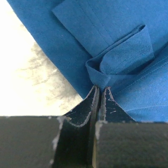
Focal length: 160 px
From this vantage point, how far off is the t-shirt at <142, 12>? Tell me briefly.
It's about 15.3 cm away.
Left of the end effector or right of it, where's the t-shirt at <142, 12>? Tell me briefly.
That's right.
